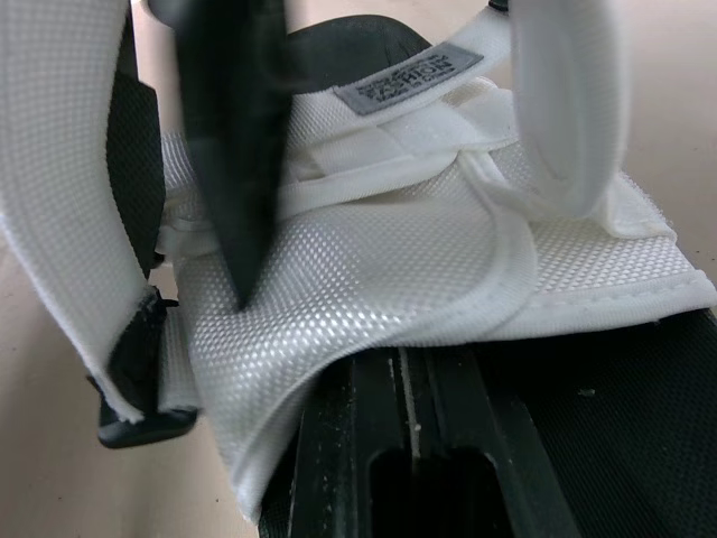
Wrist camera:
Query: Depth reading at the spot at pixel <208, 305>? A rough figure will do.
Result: around 3 in
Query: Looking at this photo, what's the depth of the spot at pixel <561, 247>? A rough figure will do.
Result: around 3 in
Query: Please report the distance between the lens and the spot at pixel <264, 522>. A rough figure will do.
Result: around 3 in
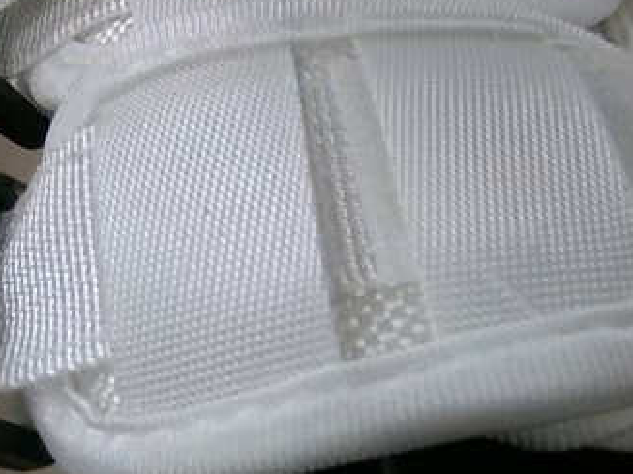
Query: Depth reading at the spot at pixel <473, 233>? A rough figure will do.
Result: around 2 in
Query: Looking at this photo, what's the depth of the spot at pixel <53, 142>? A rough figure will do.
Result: around 3 in
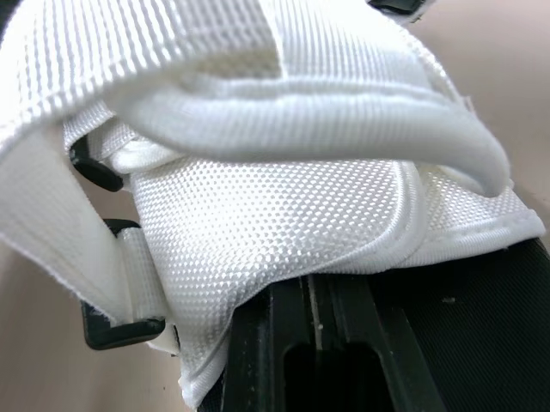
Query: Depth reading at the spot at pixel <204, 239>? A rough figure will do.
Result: around 3 in
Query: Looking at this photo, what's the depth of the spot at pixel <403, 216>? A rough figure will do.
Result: around 3 in
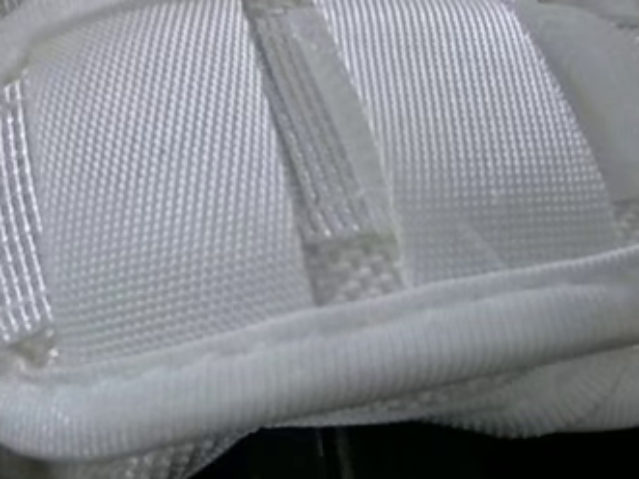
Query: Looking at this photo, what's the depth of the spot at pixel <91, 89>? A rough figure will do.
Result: around 3 in
